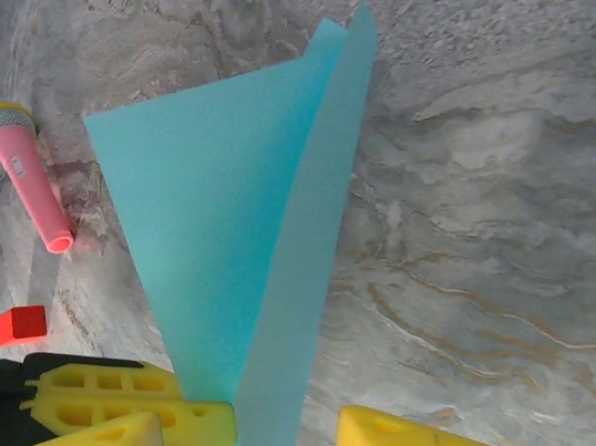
Quick one: lateral offset from the jaws to the red block?

left: 205 millimeters

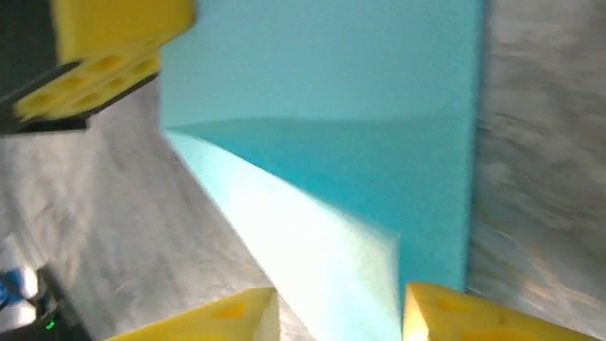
Quick one: lateral offset from the jaws to the light blue paper plane?

left: 6 millimeters

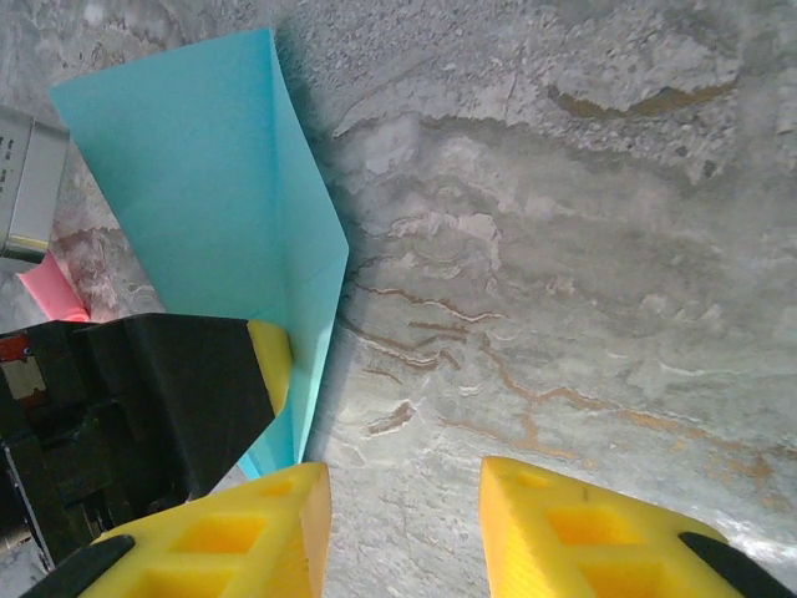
Quick one: lateral offset from the jaws to the blue paper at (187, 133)?

left: 86 millimeters

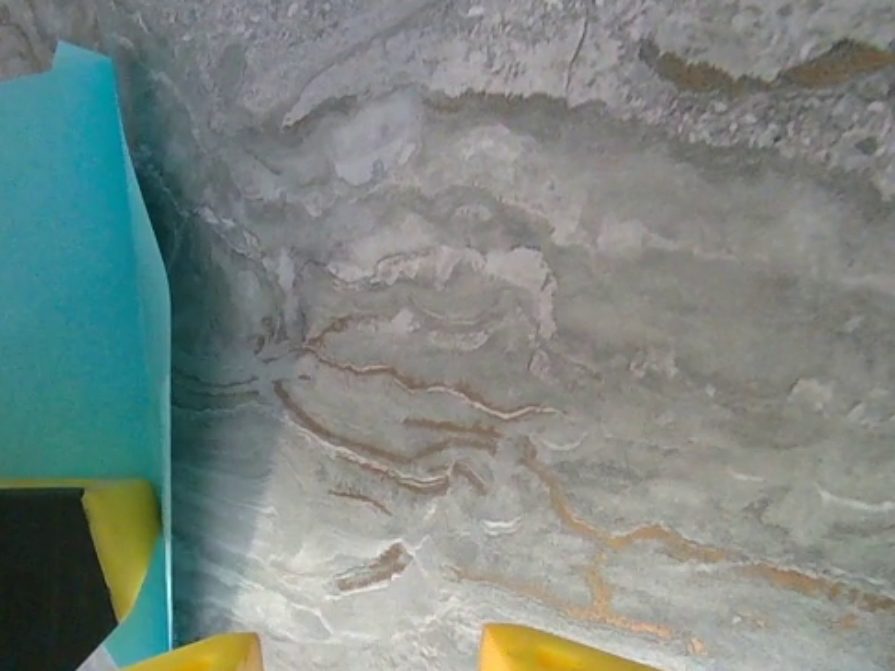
Quick one: lateral offset from the jaws to the blue paper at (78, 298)?

left: 76 millimeters

